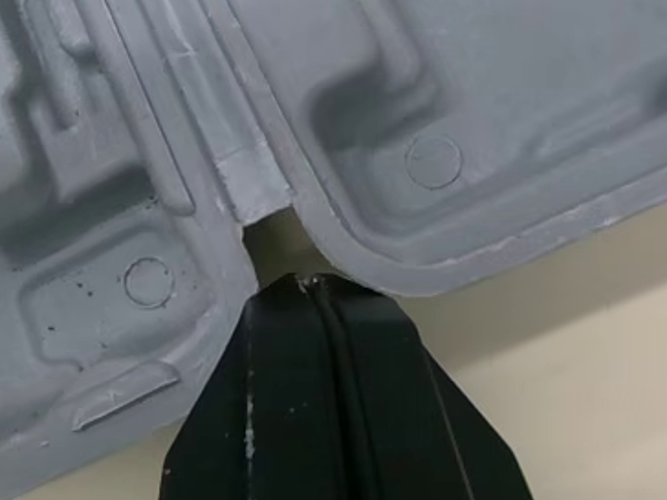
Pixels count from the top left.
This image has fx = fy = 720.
* **camera range to the spot at (327, 284):** 91 millimetres
* **more distant: the spot at (341, 213) or the spot at (222, 467):** The spot at (341, 213)
* **depth reading for the spot at (473, 361):** 101 millimetres
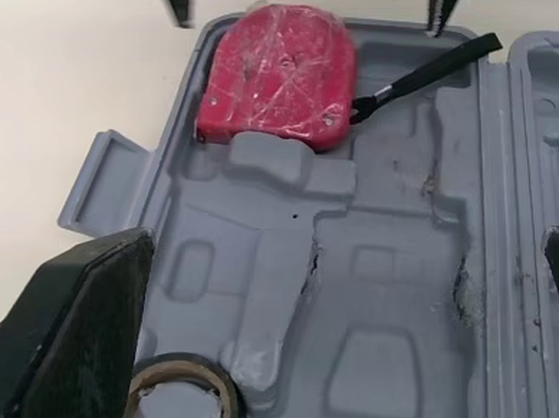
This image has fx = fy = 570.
* **camera range to the spot at (484, 177):** 191 millimetres
* **more distant: the spot at (296, 233) or the spot at (479, 326):** The spot at (296, 233)
* **depth reading for the spot at (112, 150):** 204 millimetres
